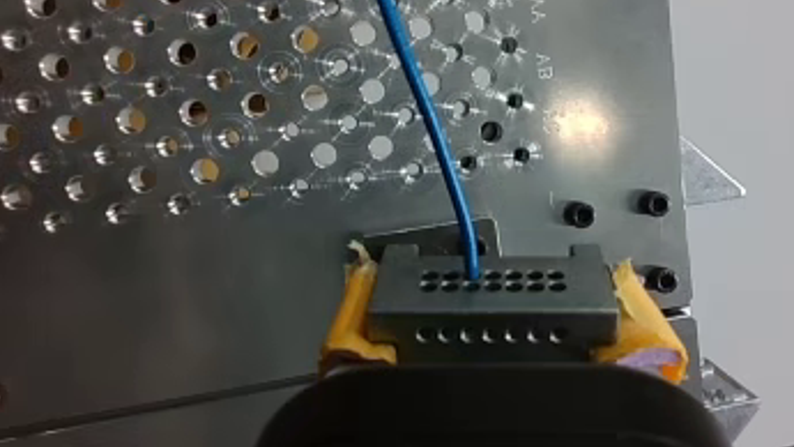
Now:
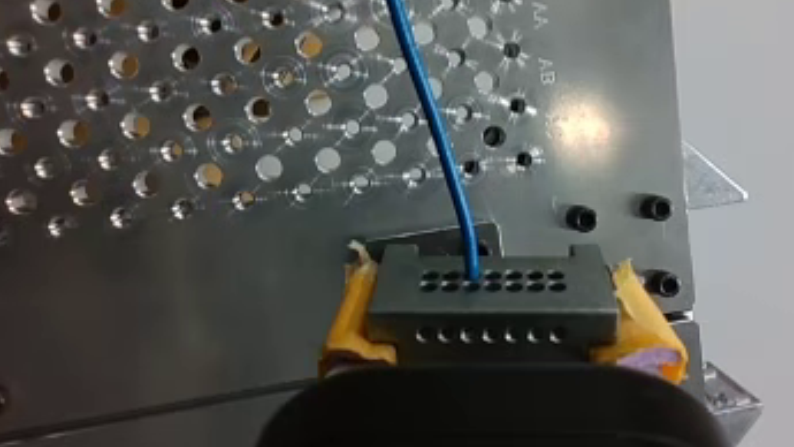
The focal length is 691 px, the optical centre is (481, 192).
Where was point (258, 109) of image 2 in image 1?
[255, 104]
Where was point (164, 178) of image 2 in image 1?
[160, 173]
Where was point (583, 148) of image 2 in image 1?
[581, 144]
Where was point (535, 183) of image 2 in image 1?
[532, 178]
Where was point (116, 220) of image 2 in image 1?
[111, 215]
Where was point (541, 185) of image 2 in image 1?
[539, 181]
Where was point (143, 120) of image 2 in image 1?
[139, 116]
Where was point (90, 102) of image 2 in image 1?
[86, 97]
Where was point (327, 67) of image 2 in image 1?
[324, 62]
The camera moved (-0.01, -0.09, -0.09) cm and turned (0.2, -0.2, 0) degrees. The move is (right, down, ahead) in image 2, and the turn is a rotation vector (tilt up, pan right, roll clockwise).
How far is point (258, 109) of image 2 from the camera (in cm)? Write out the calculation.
In image 1: (255, 104)
Lens distortion: small
Corrected for the turn = (255, 104) rotated by (-0.2, 0.2, 0) degrees = (258, 107)
Shift in y = 107 - 109 = -2 px, too small to triangulate
Depth: about 23.8 cm
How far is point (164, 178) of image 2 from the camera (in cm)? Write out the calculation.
In image 1: (160, 173)
Lens distortion: small
Corrected for the turn = (160, 173) rotated by (-0.2, 0.2, 0) degrees = (163, 175)
Shift in y = 175 - 178 = -3 px, too small to triangulate
Depth: about 23.6 cm
